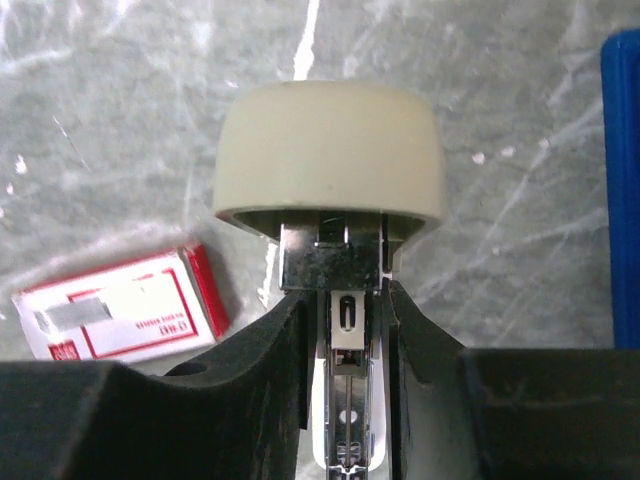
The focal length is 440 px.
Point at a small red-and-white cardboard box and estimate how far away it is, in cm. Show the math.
Location: (131, 312)
Edge pixels: (27, 338), (216, 290)
Apparent span = √((216 − 27)² + (338 − 290)²) = 195 px
True span ≈ 7.2 cm
Depth = focal length × true span / apparent span = 440 × 7.2 / 195 = 16.2 cm
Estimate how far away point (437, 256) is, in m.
0.168
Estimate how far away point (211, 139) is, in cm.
16.1
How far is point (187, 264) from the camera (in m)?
0.155
